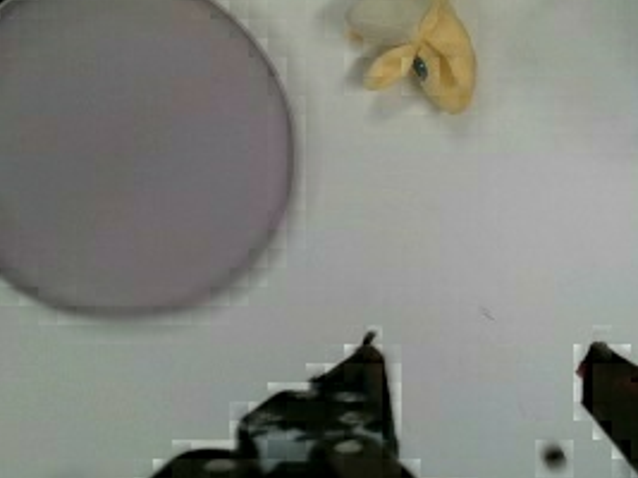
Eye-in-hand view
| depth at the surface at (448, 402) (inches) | 20.2 |
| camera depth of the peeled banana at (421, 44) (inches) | 19.8 |
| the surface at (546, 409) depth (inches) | 20.1 |
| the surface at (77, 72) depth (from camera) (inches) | 18.3 |
